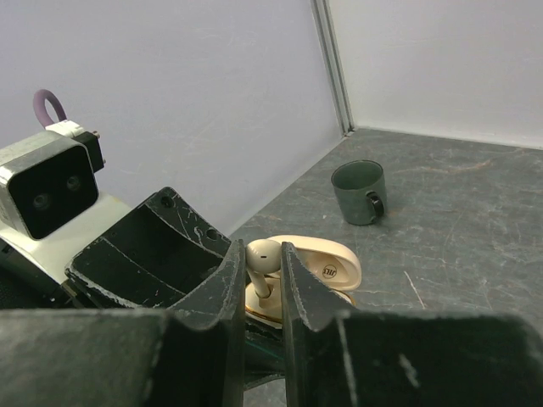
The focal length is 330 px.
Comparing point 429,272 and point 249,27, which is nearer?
point 429,272

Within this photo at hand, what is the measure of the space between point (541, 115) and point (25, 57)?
0.86m

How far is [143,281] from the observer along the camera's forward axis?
159 mm

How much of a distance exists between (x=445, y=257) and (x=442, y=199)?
136mm

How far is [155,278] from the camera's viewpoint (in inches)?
6.40

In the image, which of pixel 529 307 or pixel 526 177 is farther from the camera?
pixel 526 177

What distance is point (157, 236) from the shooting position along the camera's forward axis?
0.18m

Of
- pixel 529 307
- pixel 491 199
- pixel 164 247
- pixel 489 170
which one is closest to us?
pixel 164 247

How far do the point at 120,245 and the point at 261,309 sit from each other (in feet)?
0.27

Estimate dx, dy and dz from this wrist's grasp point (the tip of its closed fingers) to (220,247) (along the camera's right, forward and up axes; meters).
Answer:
(-0.026, 0.037, -0.003)

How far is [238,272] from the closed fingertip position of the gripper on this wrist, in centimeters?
4.3

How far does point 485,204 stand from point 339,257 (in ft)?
1.70

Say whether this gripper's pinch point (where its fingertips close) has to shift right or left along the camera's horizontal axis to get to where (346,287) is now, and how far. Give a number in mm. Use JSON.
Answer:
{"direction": "right", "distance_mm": 37}

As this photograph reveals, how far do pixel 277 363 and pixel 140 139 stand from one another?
559 millimetres

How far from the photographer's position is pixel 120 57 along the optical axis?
55.7cm

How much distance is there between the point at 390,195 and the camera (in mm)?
640

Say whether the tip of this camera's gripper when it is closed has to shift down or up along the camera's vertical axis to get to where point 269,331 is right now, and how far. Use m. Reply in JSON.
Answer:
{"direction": "down", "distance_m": 0.036}

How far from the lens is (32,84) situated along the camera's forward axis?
1.614 ft

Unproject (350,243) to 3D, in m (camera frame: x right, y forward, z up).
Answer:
(0.140, 0.575, -0.069)

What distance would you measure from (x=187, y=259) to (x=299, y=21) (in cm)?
74.8

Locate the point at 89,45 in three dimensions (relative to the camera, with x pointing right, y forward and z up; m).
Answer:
(-0.288, 0.524, 0.254)

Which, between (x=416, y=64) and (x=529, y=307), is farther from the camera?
(x=416, y=64)

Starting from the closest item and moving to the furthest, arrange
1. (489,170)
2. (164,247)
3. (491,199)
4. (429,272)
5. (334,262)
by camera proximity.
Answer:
1. (334,262)
2. (164,247)
3. (429,272)
4. (491,199)
5. (489,170)

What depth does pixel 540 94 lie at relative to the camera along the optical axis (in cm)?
58.4

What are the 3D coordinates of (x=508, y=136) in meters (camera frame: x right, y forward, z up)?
(0.477, 0.656, 0.136)

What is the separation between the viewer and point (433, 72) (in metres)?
0.69

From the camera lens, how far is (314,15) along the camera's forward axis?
0.79m
